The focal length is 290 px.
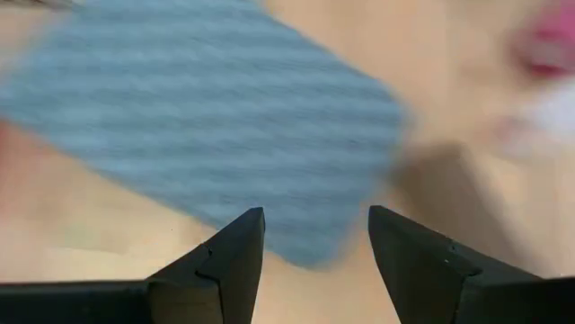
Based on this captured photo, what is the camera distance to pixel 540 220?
0.196 metres

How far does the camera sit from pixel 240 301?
0.244ft

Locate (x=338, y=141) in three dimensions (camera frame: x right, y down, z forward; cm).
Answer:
(3.5, -1.7, 20.8)

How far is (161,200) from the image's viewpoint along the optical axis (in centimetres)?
20.4

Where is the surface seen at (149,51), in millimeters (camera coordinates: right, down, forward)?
(-108, -87, 223)

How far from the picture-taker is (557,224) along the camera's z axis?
0.195 metres

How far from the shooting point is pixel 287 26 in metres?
0.223

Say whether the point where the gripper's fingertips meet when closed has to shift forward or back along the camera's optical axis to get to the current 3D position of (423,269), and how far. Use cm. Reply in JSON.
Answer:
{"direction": "back", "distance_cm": 3.9}

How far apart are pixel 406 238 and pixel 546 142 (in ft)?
0.659

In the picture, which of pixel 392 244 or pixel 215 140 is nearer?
pixel 392 244

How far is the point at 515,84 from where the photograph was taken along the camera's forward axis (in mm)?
213

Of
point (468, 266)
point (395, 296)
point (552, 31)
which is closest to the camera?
point (468, 266)

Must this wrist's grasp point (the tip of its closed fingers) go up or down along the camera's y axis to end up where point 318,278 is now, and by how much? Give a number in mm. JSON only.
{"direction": "down", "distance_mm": 56}

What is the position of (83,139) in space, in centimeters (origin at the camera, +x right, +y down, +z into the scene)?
(-15.3, -1.8, 21.3)

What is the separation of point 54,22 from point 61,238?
0.169 metres

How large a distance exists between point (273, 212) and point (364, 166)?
0.233 ft

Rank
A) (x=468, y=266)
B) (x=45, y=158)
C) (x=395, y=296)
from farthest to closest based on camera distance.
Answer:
(x=45, y=158)
(x=395, y=296)
(x=468, y=266)

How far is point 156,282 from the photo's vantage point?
0.124 ft

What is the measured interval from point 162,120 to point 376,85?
0.161 m

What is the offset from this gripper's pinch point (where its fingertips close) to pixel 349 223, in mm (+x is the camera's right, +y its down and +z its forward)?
(31, 21, 88)

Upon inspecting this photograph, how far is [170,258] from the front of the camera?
19.7cm

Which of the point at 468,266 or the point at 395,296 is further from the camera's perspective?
the point at 395,296

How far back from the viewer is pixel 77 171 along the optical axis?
0.208 metres

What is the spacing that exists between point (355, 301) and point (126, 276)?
0.507 feet

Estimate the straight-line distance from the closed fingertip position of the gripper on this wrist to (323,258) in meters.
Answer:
0.096

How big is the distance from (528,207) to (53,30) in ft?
1.240
